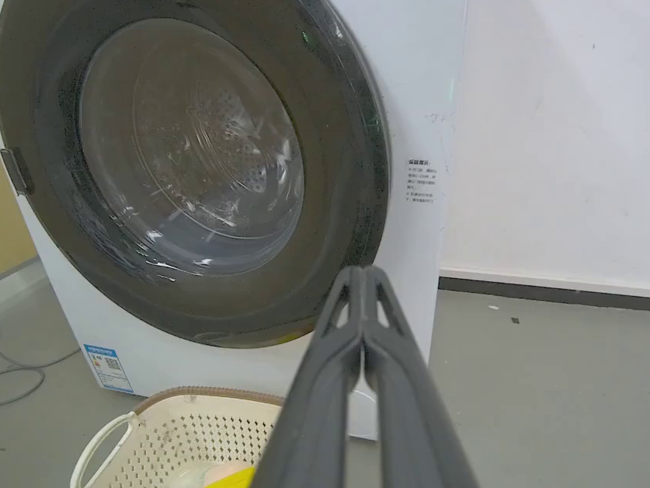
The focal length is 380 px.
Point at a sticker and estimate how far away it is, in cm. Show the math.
Location: (421, 172)
Edge pixels: (420, 202), (422, 159)
Apparent size = √((422 − 420)² + (202 − 159)²) = 43 px
True size ≈ 4.5 cm
Distance from the camera = focal length × true size / apparent size = 380 × 4.5 / 43 = 39.8 cm
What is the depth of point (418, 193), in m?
0.407
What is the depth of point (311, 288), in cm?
44.5
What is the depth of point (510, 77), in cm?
75.9
